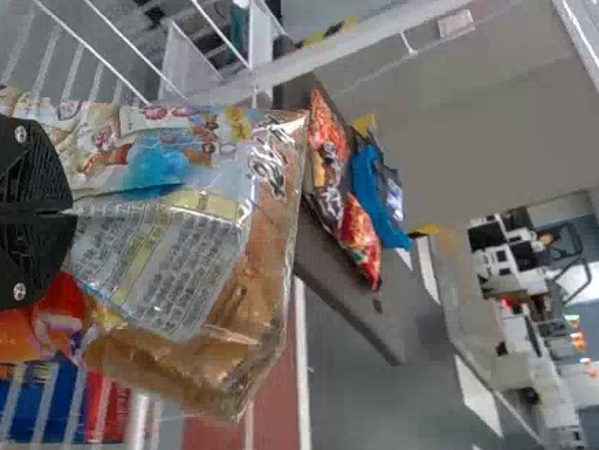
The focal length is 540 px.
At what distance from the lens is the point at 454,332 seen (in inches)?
223.09

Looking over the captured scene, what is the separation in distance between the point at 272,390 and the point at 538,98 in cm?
156.3

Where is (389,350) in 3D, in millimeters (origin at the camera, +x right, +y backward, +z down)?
(255, -1580, 359)

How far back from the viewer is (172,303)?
17.0 cm

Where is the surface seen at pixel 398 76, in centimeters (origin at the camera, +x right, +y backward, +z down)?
(35.3, -196.8, -53.9)

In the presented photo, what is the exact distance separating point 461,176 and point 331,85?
0.619m

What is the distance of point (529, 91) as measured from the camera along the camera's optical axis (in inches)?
72.25

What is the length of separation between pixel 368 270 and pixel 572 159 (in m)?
1.108

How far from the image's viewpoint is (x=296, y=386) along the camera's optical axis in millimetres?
2586

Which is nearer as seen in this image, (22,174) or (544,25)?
(22,174)

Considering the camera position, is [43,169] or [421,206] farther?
[421,206]

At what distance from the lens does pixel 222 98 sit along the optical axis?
515mm

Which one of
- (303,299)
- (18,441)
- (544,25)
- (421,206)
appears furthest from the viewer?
(303,299)

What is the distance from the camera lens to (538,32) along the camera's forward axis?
178.6 cm

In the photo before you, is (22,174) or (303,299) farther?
(303,299)

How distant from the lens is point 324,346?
2.980 meters

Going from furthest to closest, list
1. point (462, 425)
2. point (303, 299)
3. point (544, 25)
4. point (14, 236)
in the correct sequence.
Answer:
point (462, 425)
point (303, 299)
point (544, 25)
point (14, 236)

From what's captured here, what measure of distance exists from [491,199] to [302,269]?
51.94 inches

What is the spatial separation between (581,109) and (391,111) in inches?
24.78

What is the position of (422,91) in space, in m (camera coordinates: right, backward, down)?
(0.429, -1.919, -0.470)

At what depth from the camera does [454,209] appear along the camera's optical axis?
230.7cm

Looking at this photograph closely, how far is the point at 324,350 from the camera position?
2.963 metres

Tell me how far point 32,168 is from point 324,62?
1.214 ft
